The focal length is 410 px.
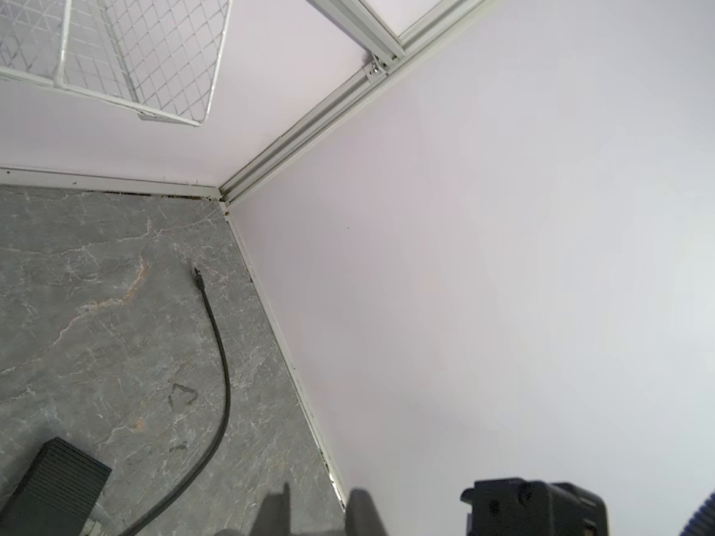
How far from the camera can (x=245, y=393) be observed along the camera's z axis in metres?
0.636

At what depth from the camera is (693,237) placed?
59.0 cm

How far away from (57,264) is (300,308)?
432mm

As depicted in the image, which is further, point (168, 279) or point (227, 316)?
point (227, 316)

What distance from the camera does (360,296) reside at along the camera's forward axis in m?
0.759

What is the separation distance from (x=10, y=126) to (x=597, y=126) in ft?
2.414

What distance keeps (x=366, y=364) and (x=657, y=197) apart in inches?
19.04

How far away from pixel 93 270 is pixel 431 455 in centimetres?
61.0

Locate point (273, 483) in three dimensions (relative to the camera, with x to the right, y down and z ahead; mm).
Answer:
(-130, 308, 611)

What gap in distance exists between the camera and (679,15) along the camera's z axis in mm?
573

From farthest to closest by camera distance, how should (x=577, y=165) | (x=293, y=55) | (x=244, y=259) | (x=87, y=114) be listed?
(x=244, y=259) > (x=577, y=165) > (x=293, y=55) > (x=87, y=114)

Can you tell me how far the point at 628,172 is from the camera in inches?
23.89

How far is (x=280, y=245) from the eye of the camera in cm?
81.0

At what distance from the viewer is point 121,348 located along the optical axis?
48.6 cm

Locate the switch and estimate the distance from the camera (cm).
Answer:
(26,532), 32.1 cm

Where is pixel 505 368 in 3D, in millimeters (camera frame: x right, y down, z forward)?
(230, 150, 685)

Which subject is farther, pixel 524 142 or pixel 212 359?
pixel 524 142

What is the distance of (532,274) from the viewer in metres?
0.660
